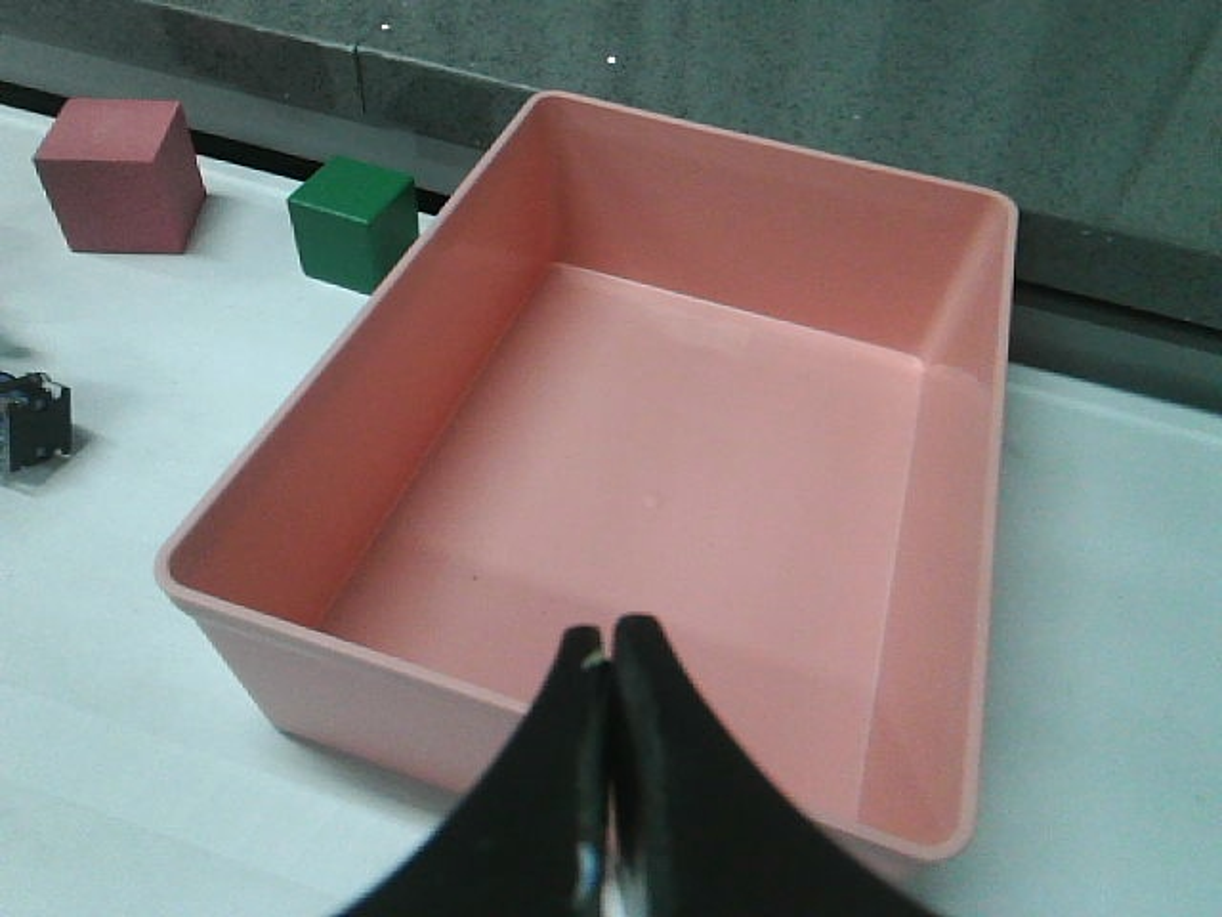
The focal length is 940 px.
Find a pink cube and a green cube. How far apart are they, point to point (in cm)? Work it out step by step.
Pink cube: pixel (117, 167), depth ≈ 48.7 cm
Green cube: pixel (354, 218), depth ≈ 48.5 cm
Difference in the image plane ≈ 12.4 cm
Depth difference = 48.7 − 48.5 = 0.2 cm
Straight-line distance = √(difference in the image plane² + depth difference²) = √(12.4² + 0.2²) = 12.4 cm
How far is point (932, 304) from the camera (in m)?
0.49
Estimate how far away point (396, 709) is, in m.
0.29
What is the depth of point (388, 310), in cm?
37.1
